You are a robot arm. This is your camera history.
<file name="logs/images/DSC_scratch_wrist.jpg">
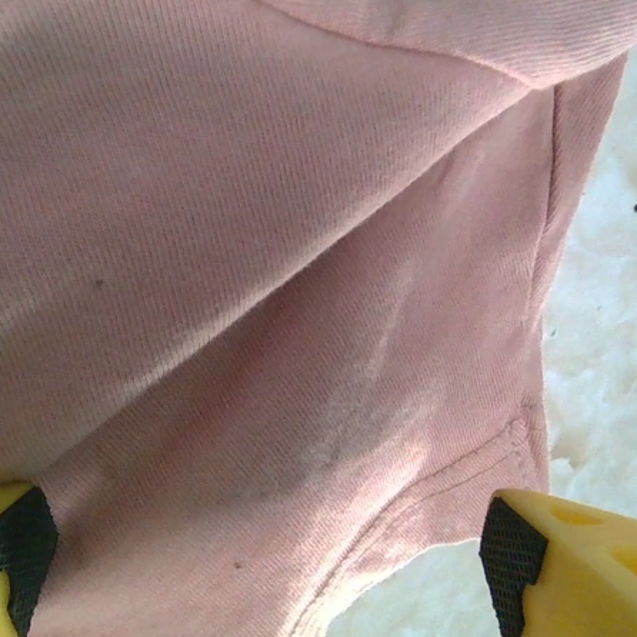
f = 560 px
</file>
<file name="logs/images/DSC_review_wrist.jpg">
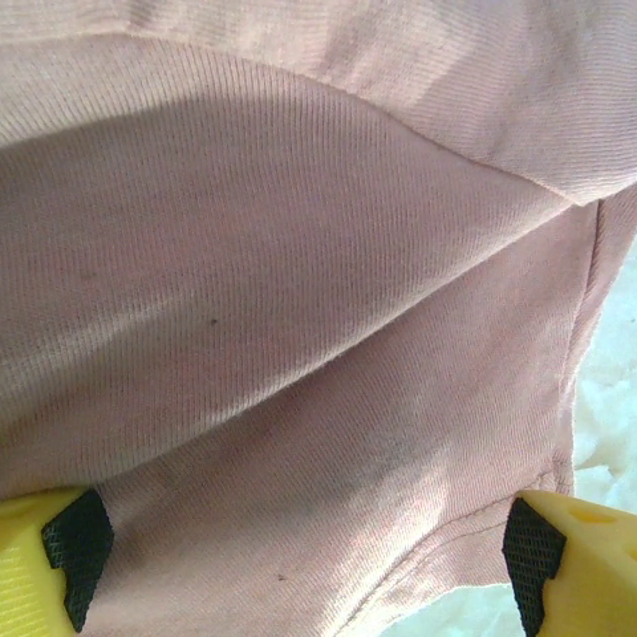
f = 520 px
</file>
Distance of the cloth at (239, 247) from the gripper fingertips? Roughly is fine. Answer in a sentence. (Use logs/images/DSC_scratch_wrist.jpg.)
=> From the fingertips, the distance to the cloth at (239, 247) comes to 44 millimetres.
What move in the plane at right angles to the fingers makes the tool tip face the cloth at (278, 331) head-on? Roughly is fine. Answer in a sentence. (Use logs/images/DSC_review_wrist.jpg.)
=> To face the cloth at (278, 331) head-on, the hand should translate 4 millimetres to the left and 31 millimetres up.
